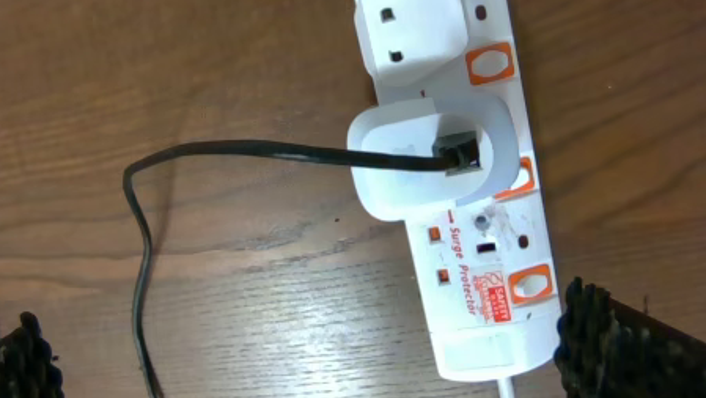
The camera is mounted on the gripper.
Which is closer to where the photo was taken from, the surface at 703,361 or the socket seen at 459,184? The surface at 703,361 is in front.
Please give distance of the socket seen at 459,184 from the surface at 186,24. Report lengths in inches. approx 6.6 inches
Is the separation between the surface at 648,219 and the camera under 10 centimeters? no
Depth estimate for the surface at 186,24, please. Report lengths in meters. Estimated at 0.265 meters.
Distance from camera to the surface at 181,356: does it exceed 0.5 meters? no
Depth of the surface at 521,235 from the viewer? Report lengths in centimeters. Its depth is about 25.5 centimeters.
